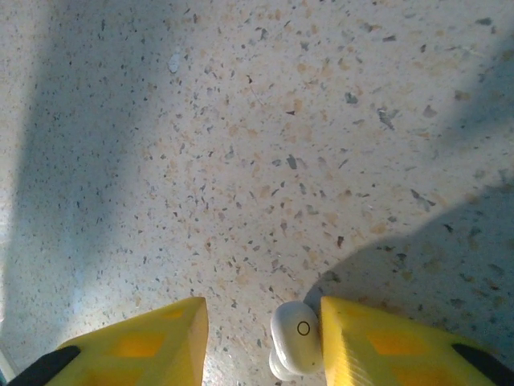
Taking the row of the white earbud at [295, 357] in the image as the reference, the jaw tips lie above it.
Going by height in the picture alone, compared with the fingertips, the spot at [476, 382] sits lower.
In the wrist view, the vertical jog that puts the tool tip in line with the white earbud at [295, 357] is 0.5 inches down.
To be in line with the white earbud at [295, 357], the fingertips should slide 0.4 inches to the right.
